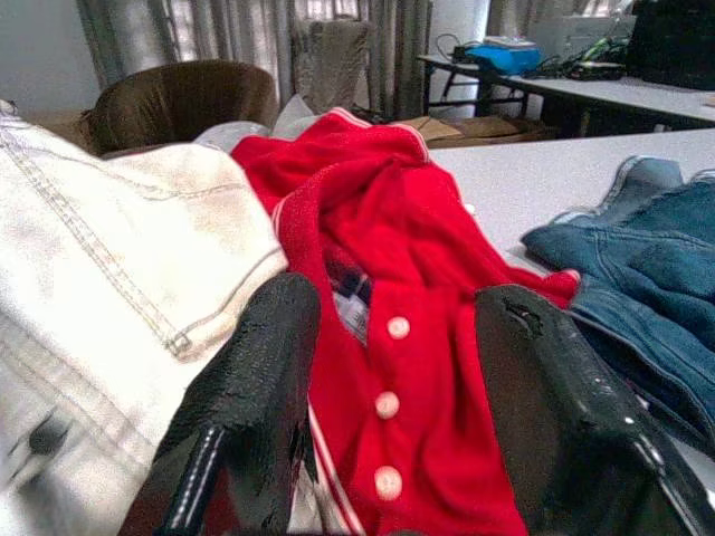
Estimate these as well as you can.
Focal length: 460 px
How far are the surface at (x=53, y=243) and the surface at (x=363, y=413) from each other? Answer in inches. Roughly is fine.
6
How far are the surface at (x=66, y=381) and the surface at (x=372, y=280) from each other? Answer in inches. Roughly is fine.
7
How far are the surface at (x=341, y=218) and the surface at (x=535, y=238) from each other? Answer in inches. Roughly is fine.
8
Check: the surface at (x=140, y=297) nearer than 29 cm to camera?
Yes.
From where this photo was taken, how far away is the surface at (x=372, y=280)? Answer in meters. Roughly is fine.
0.27
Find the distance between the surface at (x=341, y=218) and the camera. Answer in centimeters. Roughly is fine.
30
